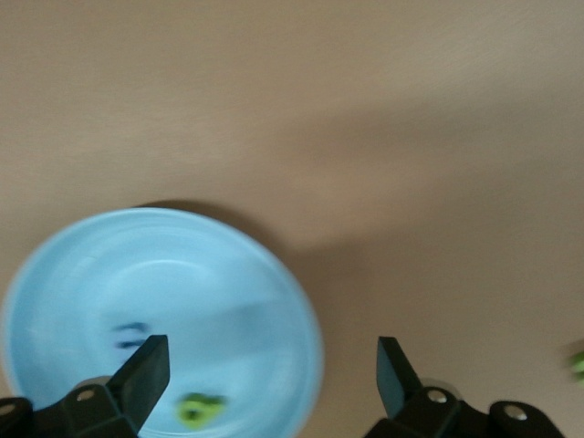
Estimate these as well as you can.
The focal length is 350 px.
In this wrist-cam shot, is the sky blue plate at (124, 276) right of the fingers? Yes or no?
No

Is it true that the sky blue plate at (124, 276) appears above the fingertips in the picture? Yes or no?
Yes

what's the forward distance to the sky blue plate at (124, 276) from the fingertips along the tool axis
About 7.3 centimetres

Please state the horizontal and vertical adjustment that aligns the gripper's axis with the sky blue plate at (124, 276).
10.4 centimetres left, then 2.0 centimetres up

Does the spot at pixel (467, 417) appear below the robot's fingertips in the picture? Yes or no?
Yes

